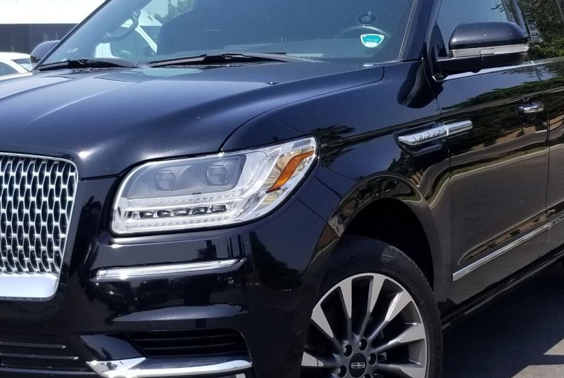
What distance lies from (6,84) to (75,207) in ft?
3.43

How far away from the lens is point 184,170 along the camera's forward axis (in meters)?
3.09

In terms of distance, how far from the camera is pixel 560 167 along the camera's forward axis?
5289 millimetres

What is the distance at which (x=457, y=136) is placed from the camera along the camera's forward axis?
4.20 m

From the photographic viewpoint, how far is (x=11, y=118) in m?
3.29

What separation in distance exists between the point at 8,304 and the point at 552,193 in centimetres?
301

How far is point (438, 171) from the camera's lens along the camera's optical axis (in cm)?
401

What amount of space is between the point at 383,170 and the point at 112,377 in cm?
119

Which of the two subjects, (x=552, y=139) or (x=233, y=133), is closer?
(x=233, y=133)

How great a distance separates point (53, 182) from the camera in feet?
10.2

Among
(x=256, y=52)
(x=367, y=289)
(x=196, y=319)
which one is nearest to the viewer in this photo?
(x=196, y=319)

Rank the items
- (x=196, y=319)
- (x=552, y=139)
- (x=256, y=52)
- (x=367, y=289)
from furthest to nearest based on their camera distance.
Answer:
(x=552, y=139)
(x=256, y=52)
(x=367, y=289)
(x=196, y=319)

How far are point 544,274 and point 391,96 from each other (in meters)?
3.85

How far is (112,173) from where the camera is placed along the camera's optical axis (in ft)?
10.0

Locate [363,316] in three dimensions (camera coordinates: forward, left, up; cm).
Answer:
(358, -26, -42)

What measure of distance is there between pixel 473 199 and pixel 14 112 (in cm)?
187

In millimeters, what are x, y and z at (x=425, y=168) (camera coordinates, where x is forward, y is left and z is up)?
(3926, -510, 71)

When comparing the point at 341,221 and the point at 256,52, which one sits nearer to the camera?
the point at 341,221

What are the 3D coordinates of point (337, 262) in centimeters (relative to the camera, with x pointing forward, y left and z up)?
(337, -17, -22)

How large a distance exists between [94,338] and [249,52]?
1.72m

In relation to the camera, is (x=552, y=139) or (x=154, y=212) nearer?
(x=154, y=212)

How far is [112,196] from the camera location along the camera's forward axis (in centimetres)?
304

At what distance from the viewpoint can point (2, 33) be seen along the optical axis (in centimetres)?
2300
